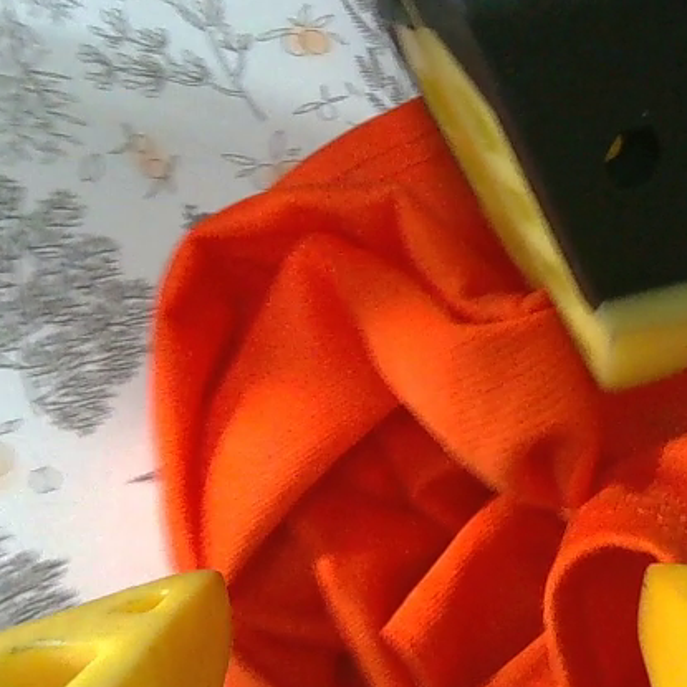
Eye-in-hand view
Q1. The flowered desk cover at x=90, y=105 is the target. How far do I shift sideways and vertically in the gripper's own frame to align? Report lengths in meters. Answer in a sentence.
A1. It's 0.103 metres to the left and 0.058 metres up in the gripper's frame.

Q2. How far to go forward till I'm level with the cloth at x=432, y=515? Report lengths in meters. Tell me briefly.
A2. About 0.056 metres along the axis.

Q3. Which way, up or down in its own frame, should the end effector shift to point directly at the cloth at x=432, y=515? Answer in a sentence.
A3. For pointing at the cloth at x=432, y=515, the required vertical shift in the tool frame is down.

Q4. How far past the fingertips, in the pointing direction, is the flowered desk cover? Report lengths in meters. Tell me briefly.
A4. About 0.140 metres, forward only.

